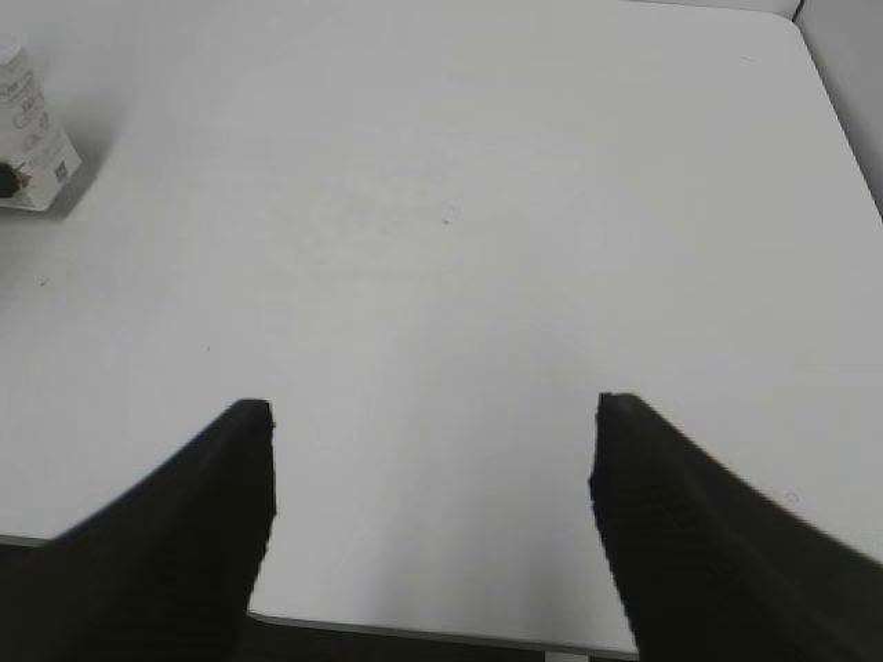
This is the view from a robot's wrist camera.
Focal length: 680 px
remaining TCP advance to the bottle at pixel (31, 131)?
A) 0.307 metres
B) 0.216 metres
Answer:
A)
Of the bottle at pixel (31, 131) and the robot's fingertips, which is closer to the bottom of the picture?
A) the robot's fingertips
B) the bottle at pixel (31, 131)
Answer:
A)
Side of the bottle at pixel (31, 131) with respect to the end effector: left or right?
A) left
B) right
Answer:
A)
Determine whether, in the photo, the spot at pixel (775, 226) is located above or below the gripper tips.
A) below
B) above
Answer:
B)
